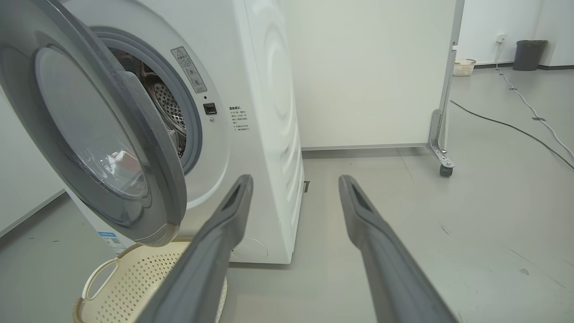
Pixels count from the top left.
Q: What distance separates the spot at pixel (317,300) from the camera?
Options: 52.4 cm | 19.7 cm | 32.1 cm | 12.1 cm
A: 52.4 cm
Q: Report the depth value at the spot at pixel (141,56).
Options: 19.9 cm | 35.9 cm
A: 35.9 cm
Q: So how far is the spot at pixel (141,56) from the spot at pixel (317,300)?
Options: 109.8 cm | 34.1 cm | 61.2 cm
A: 61.2 cm
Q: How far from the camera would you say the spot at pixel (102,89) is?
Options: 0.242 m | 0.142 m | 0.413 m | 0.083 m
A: 0.242 m
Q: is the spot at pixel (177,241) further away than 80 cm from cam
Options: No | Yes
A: No
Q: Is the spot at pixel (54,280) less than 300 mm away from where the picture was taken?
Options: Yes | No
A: No
